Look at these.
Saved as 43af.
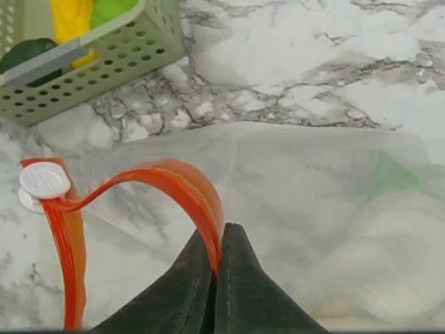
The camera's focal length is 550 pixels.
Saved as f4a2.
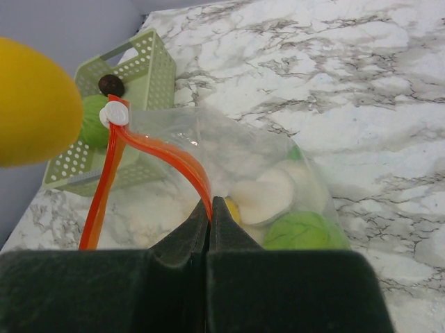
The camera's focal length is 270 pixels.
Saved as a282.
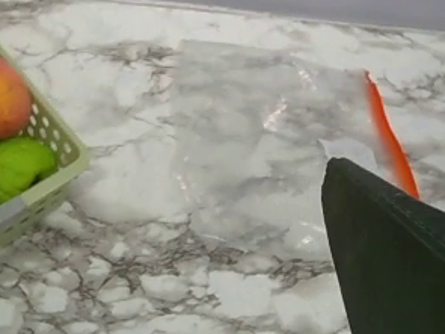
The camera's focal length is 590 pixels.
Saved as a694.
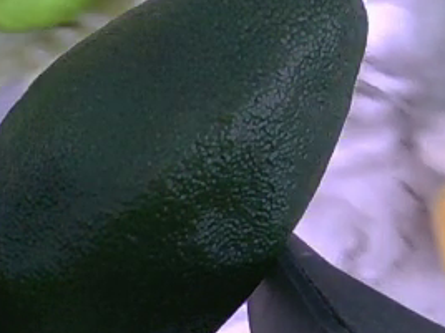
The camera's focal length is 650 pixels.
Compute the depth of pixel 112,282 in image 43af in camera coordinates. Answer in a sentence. The estimated depth of pixel 112,282 in image 43af from the camera is 45.3 centimeters.
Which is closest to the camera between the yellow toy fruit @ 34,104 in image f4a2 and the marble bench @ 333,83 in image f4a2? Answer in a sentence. Checking the yellow toy fruit @ 34,104 in image f4a2 against the marble bench @ 333,83 in image f4a2, the one with less depth is the yellow toy fruit.
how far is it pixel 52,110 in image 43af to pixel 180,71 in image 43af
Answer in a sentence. From pixel 52,110 in image 43af to pixel 180,71 in image 43af it is 13.8 centimeters.
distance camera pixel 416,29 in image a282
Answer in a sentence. The camera's distance to pixel 416,29 in image a282 comes out to 81.4 centimeters.
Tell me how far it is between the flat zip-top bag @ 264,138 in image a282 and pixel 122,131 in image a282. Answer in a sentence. As the crow flies, the flat zip-top bag @ 264,138 in image a282 to pixel 122,131 in image a282 is 14.9 centimeters.
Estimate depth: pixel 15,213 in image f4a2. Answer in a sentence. The distance from the camera to pixel 15,213 in image f4a2 is 62.1 centimeters.
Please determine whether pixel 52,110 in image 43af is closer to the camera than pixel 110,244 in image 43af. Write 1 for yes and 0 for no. 0
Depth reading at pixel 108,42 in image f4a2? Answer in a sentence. The depth of pixel 108,42 in image f4a2 is 71.0 centimeters.
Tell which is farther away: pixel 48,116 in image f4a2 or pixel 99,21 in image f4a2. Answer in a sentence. Of the pair pixel 48,116 in image f4a2 and pixel 99,21 in image f4a2, the one farther out is pixel 99,21 in image f4a2.
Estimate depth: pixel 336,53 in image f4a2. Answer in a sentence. Relative to the camera, pixel 336,53 in image f4a2 sits at a depth of 41.0 centimeters.
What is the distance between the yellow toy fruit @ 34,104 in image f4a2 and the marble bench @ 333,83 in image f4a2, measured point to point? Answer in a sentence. In the real scene, the yellow toy fruit @ 34,104 in image f4a2 and the marble bench @ 333,83 in image f4a2 are separated by 37.1 centimeters, point to point.
